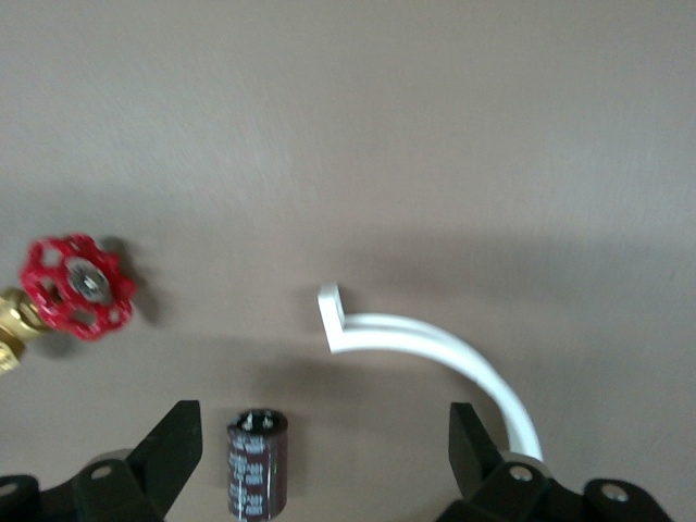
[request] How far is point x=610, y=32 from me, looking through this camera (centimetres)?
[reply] approx. 19.6 cm
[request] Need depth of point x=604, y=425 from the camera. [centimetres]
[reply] approx. 22.2 cm
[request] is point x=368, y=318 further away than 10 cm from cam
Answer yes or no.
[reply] yes
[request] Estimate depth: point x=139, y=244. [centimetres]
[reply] approx. 21.5 cm
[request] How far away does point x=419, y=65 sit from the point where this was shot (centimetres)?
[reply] approx. 20.0 cm
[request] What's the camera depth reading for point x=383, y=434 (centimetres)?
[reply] approx. 22.6 cm
